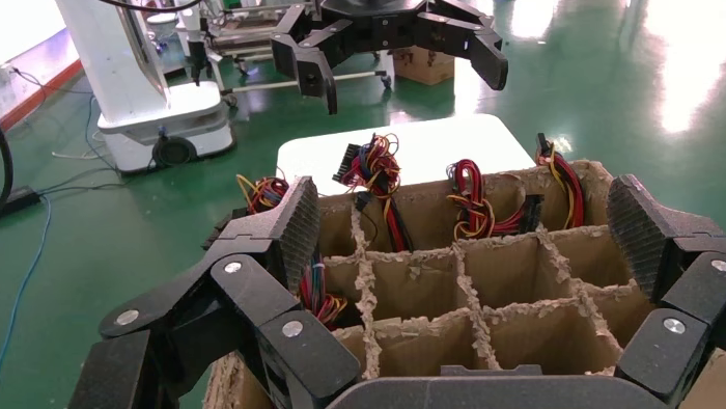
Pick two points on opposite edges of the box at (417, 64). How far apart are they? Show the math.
Real size ≈ 46.5 cm
Endpoints: (394, 58), (453, 73)
Apparent size = √((453 − 394)² + (73 − 58)²) = 61 px
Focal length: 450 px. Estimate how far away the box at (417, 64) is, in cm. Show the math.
Distance = focal length × real size / apparent size = 450 × 46.5 / 61 = 343.0 cm
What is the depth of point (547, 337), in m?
0.406
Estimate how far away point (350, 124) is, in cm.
294.7
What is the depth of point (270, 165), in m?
2.565
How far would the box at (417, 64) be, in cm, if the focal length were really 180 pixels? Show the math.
Distance = focal length × real size / apparent size = 180 × 46.5 / 61 = 137.2 cm
